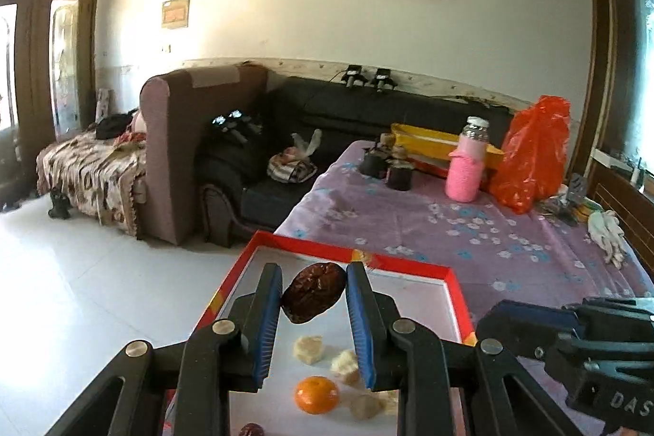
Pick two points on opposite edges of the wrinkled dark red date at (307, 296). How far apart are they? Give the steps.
Physical size: about 3.1 cm
Opposite edges: (285, 315), (342, 267)
Apparent size = sqrt((342 - 285)^2 + (315 - 267)^2) = 75 px
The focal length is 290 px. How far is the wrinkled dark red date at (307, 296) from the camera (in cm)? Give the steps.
Distance from the camera = focal length * physical size / apparent size = 290 * 3.1 / 75 = 12.0 cm
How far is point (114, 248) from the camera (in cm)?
140.5
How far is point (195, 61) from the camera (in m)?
2.10
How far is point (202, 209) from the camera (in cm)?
155.3
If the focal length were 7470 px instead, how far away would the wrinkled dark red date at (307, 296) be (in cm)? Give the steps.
Distance from the camera = focal length * physical size / apparent size = 7470 * 3.1 / 75 = 308.8 cm
